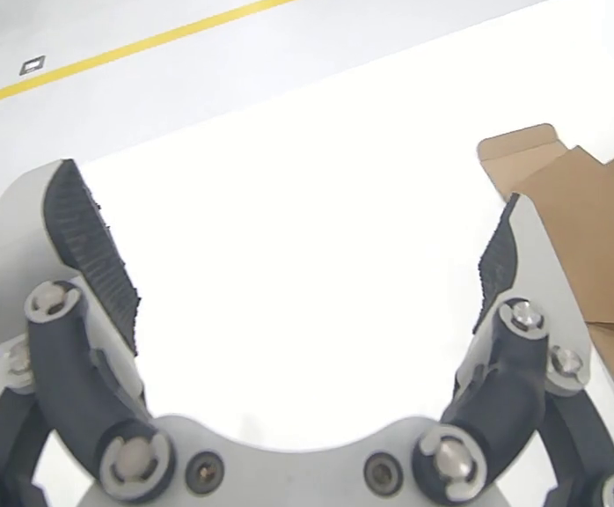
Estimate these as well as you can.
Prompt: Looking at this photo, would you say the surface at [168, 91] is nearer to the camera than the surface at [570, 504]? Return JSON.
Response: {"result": false}

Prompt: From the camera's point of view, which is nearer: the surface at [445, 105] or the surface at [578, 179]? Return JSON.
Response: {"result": "surface at [578, 179]"}

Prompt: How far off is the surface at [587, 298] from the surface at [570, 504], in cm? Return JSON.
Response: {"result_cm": 27.8}

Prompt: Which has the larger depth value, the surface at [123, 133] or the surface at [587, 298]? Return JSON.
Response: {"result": "surface at [123, 133]"}

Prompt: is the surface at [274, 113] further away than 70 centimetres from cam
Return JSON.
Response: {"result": false}

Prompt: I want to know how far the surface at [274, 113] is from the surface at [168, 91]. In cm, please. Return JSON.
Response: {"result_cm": 131.7}

